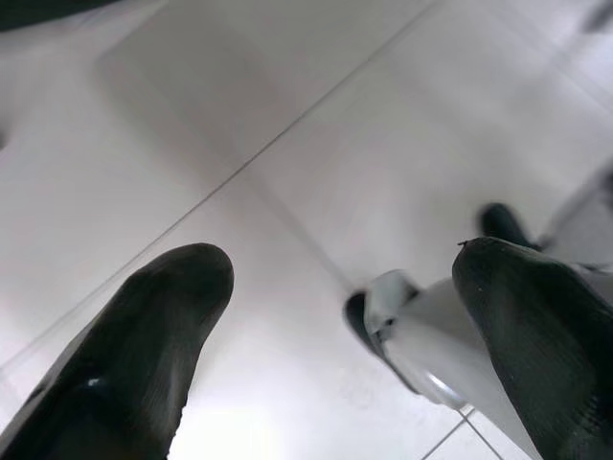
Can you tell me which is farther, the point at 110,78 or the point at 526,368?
the point at 110,78

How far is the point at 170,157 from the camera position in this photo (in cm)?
78.5

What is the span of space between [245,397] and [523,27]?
929 mm

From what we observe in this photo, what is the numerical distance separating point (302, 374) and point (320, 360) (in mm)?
36

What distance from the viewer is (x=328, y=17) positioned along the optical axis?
0.84 metres

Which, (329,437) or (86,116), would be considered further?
(86,116)

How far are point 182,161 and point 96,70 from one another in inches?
12.73

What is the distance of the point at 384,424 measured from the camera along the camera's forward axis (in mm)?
608

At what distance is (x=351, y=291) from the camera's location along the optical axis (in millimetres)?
649

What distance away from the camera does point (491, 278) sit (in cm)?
8.5

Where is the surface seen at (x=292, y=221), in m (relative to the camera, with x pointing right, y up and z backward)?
(-0.032, 0.012, -0.689)

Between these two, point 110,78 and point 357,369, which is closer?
point 357,369

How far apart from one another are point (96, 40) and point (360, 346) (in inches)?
34.24

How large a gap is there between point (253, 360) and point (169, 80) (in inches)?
24.25

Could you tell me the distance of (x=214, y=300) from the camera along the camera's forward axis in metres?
0.09

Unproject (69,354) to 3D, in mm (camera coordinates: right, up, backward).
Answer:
(-38, -20, -61)

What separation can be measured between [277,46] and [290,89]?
0.12 m

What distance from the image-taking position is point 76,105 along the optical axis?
2.779 ft

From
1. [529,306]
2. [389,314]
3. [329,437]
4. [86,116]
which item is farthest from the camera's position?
[86,116]

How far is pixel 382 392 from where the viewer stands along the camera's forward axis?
0.61 meters

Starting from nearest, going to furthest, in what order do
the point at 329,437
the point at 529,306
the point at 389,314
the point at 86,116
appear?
the point at 529,306 → the point at 389,314 → the point at 329,437 → the point at 86,116

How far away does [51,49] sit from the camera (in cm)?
87.2

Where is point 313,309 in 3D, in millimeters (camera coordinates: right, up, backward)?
(5, -134, -647)
